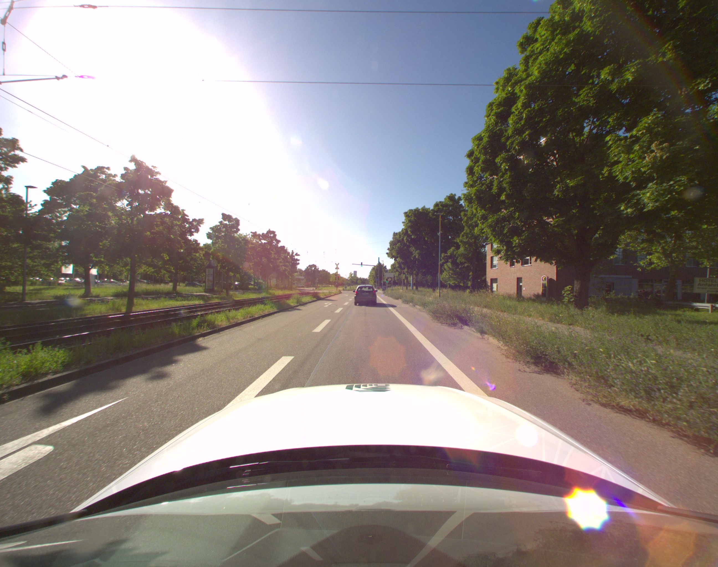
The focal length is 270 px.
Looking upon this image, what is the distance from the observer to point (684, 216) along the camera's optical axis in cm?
967

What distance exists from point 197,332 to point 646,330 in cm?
1261

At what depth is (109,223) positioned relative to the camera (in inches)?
684

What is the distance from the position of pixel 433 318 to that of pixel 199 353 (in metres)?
8.61

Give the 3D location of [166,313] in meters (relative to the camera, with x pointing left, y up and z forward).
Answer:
(11.45, -1.81, 15.56)

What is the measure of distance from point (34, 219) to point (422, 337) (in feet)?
116

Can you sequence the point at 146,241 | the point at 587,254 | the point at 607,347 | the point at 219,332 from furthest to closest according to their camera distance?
the point at 146,241, the point at 587,254, the point at 219,332, the point at 607,347

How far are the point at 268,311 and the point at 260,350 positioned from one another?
794 centimetres

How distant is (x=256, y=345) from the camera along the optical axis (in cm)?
670

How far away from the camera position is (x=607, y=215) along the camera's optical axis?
315 inches

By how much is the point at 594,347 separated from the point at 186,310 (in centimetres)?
2016

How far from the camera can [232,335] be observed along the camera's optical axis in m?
8.02

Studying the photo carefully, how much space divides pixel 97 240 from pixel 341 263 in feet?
128

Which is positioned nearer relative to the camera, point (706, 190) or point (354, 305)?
point (706, 190)

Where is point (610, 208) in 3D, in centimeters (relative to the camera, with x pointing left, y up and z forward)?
(-727, 214, 792)

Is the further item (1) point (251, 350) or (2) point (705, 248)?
(2) point (705, 248)

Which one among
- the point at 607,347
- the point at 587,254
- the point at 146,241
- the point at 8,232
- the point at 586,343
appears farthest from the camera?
the point at 8,232

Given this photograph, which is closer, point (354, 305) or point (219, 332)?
point (219, 332)

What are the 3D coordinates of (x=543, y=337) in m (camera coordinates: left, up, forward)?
(-3.29, -1.00, 4.92)

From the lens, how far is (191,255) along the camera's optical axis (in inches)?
1675

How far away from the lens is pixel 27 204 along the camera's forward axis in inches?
757

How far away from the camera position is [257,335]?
8183mm

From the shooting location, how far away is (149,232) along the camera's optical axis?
62.9 feet
